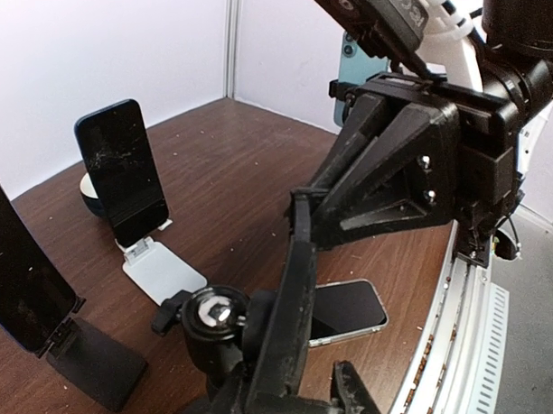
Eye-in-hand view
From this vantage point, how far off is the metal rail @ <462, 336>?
Around 320 mm
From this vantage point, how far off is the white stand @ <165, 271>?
Around 366 mm
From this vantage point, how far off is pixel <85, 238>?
Around 402 mm
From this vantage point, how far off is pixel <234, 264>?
Around 396 mm
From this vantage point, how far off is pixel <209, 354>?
Around 95 mm
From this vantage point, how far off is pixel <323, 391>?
Around 272 mm
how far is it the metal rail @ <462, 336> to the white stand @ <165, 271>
Around 396 mm
